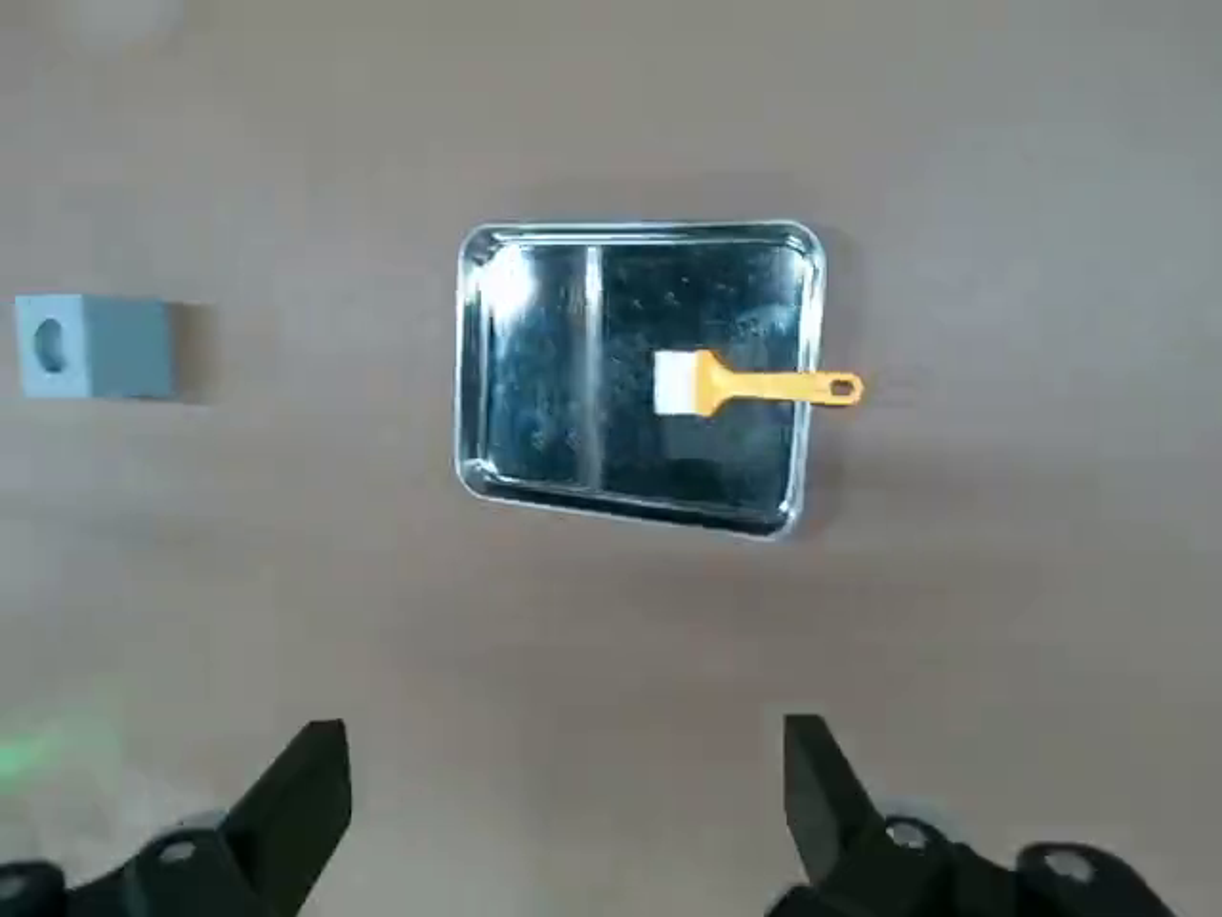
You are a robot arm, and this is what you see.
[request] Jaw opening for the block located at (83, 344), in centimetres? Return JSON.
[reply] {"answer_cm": 8.6}
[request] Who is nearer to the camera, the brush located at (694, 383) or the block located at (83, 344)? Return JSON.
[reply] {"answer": "brush"}
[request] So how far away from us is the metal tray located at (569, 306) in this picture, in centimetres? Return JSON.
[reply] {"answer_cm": 54.1}
